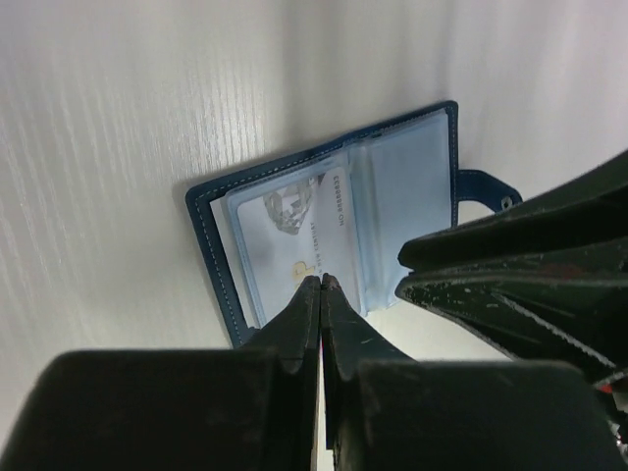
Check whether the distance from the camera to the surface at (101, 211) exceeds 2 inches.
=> yep
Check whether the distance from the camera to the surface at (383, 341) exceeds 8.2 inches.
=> nope
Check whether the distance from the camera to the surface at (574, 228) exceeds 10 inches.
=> nope
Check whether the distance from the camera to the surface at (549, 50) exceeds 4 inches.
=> yep
